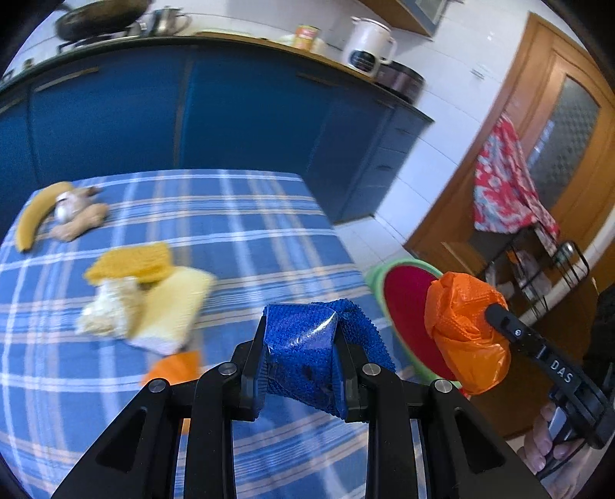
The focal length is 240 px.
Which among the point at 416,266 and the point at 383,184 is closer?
the point at 416,266

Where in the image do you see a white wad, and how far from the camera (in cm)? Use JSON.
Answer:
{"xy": [108, 311], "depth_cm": 13.0}

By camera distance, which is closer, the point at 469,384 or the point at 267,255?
the point at 469,384

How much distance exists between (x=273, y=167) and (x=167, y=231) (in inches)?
22.00

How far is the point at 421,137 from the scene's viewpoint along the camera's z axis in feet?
3.64

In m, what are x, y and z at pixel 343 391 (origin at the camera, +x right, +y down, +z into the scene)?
(0.013, 0.041, 0.067)

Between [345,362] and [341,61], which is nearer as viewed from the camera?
[345,362]

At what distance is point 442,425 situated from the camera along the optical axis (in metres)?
0.05

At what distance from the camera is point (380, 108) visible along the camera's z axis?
78.3cm

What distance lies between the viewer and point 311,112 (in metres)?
0.64

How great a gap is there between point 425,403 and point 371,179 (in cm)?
125.9

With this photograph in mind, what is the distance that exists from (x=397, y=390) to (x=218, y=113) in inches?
24.62

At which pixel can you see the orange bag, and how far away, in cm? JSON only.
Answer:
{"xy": [466, 330], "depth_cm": 16.1}

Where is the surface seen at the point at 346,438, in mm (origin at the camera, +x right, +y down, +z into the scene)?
(38, 153, 162)

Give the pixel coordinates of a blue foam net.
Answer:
[308, 353]

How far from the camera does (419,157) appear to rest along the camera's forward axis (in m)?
1.17

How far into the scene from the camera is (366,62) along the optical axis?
673 mm

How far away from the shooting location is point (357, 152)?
36.50 inches

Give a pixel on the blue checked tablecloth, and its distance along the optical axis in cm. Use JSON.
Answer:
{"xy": [250, 215], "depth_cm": 31.5}

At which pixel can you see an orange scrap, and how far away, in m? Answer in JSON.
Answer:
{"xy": [175, 367], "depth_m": 0.152}

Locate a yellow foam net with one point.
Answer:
(133, 261)

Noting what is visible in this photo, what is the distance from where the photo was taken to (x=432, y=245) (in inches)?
50.65

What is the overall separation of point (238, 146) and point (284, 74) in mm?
243
